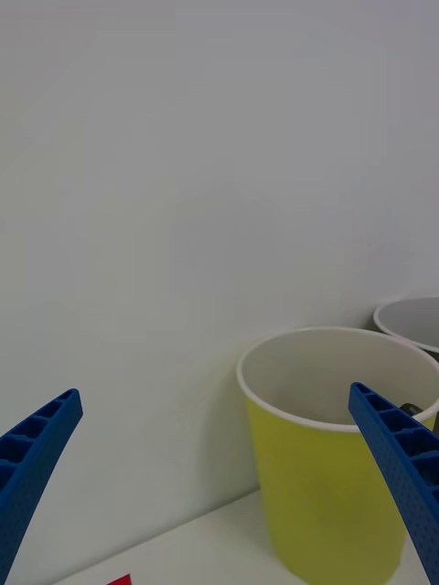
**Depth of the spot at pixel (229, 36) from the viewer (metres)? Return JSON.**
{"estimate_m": 0.359}

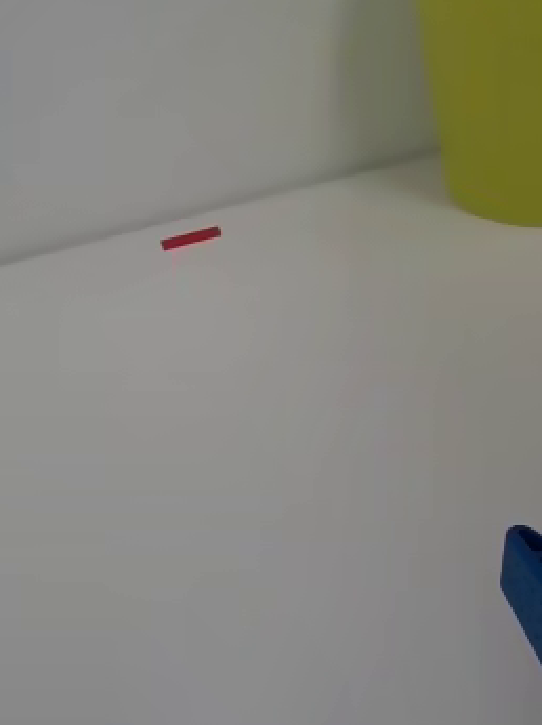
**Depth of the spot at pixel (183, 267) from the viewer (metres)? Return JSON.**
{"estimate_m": 0.595}

